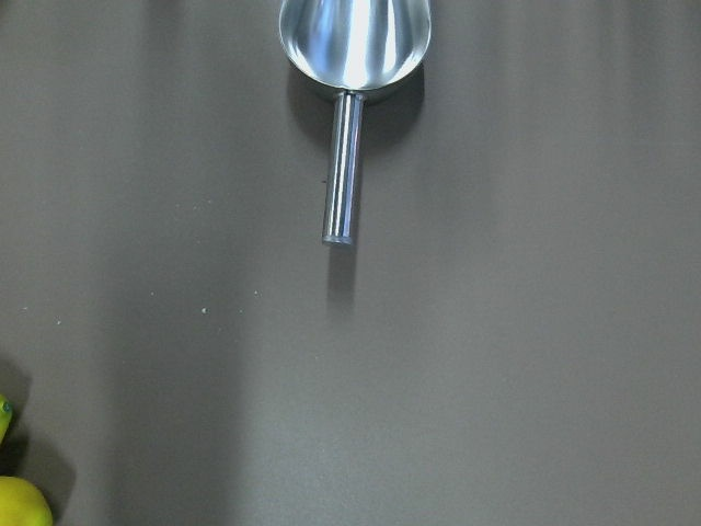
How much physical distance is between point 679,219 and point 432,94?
0.200 metres

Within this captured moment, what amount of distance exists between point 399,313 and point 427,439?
0.089 meters

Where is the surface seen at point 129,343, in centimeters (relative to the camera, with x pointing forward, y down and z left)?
(34.4, 5.6, 15.1)

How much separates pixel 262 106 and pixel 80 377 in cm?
22.3

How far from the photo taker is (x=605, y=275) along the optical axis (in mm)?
359

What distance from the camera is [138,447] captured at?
0.341 m

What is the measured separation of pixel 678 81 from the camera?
1.209 ft

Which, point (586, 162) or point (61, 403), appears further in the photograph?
point (586, 162)

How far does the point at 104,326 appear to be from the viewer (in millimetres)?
344

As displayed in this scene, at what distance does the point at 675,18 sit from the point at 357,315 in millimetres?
319

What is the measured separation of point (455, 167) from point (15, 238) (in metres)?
0.307

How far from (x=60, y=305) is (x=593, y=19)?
0.427 metres

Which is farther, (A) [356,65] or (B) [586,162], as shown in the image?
(B) [586,162]

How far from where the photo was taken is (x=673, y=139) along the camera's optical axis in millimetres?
366

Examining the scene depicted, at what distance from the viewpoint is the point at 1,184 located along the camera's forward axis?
13.59 inches

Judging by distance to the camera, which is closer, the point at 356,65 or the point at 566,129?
the point at 356,65

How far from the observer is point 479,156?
0.360 m

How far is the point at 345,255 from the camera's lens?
0.353 meters

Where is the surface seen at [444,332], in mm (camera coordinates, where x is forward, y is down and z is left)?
(353, 50, -64)

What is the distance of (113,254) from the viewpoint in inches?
13.63

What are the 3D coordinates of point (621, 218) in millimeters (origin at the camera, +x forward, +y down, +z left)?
(362, -31, -193)
